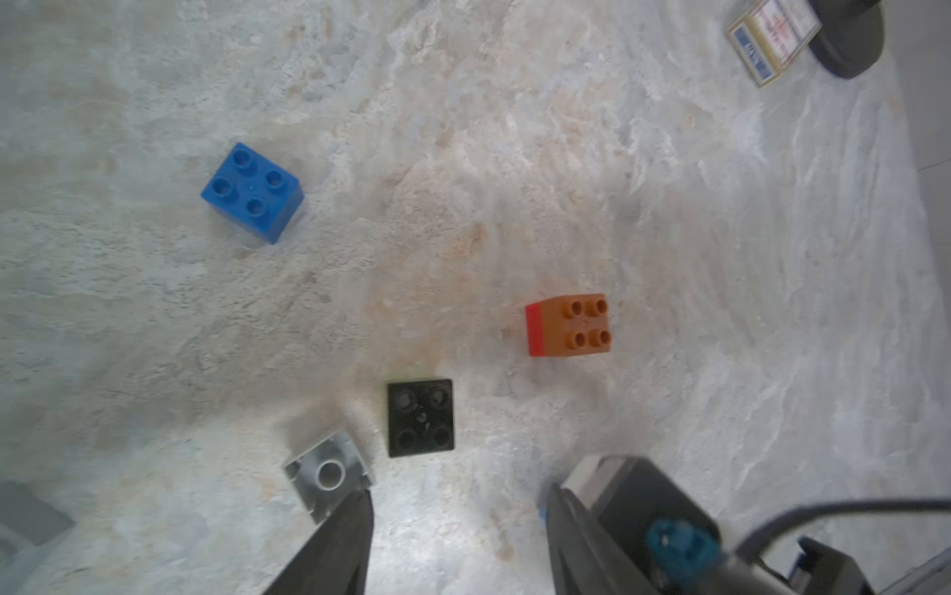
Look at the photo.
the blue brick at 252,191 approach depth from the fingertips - 103 mm.
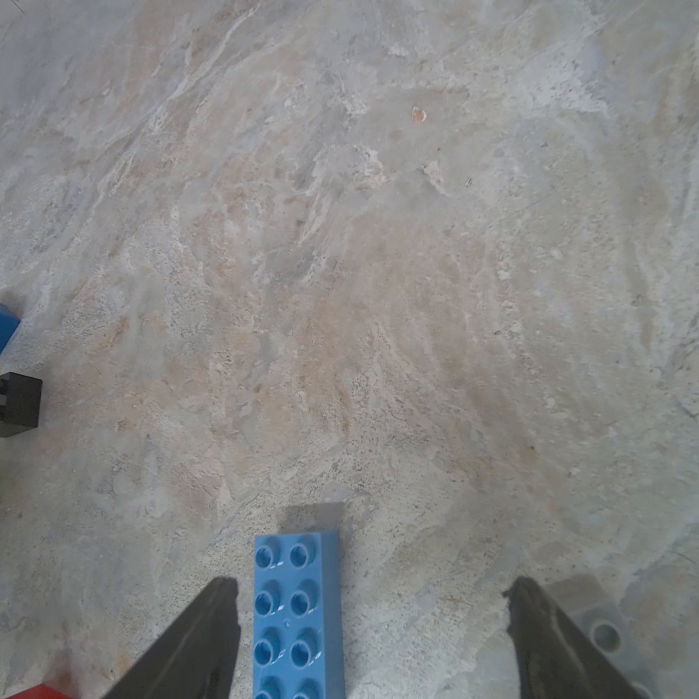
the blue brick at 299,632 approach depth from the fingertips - 32 mm.
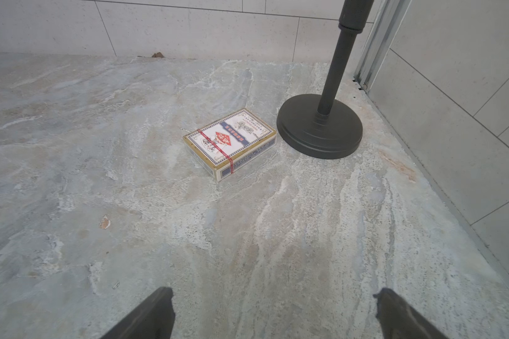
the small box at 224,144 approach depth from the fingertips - 159 mm.
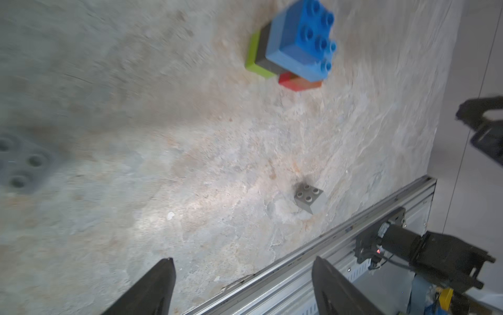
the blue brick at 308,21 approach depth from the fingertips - 95 mm.
